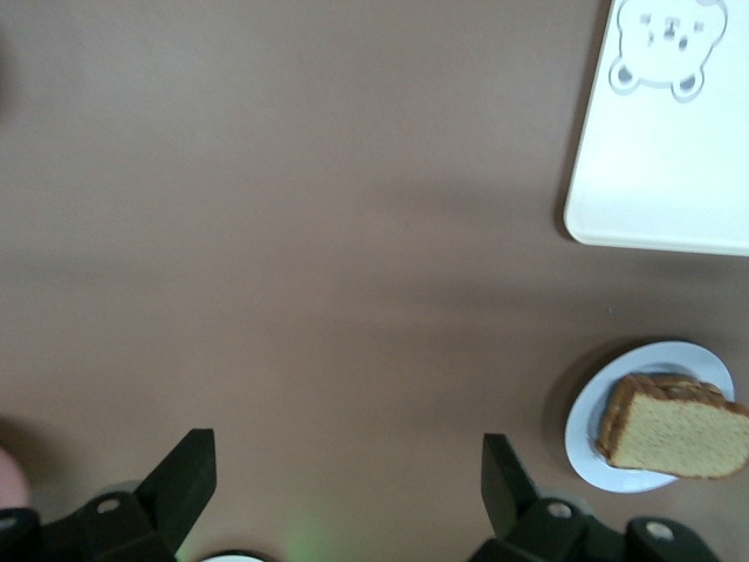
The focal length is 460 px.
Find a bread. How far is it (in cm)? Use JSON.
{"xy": [670, 424], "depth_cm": 51.7}
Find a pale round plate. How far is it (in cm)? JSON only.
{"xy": [680, 357], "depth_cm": 53.8}
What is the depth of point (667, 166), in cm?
48.7
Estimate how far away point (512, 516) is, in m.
0.12
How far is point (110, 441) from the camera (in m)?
0.52
